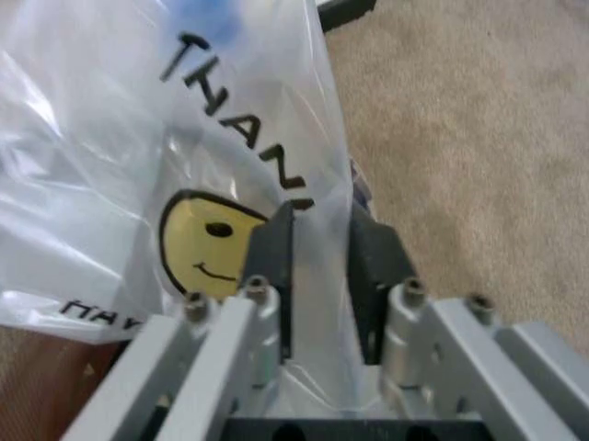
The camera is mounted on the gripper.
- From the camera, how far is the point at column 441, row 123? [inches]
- The point at column 441, row 123 sits about 24.3 in away.
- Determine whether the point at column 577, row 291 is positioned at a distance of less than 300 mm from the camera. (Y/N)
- N
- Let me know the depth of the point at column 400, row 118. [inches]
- Around 23.5 in.
